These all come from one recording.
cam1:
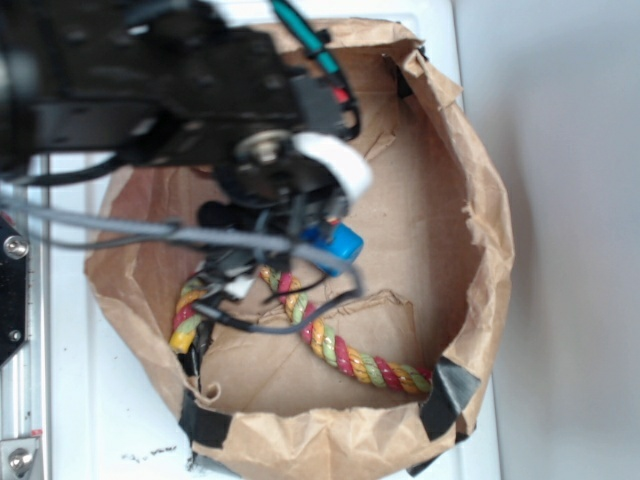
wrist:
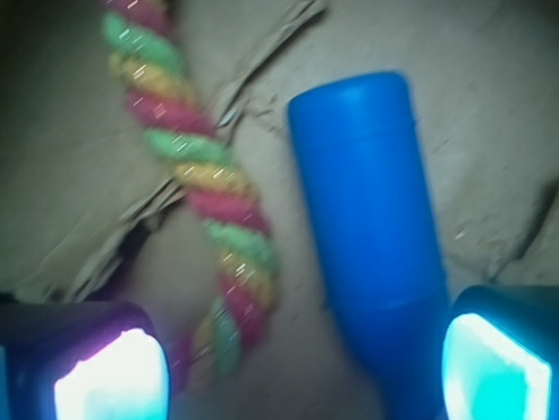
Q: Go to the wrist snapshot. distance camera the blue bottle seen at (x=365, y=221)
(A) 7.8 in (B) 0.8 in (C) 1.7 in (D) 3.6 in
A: (D)
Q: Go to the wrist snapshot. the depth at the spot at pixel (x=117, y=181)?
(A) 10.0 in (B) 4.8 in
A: (B)
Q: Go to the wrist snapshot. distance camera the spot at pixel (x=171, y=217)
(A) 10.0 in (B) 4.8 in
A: (B)
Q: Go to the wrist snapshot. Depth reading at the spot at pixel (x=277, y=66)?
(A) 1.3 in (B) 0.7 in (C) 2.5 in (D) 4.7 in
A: (D)
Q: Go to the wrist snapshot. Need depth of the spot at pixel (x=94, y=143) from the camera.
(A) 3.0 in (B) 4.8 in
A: (B)
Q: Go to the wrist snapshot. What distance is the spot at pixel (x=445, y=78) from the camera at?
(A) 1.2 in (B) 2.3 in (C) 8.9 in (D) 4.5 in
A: (D)
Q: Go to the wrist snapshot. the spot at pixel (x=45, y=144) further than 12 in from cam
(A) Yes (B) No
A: (B)
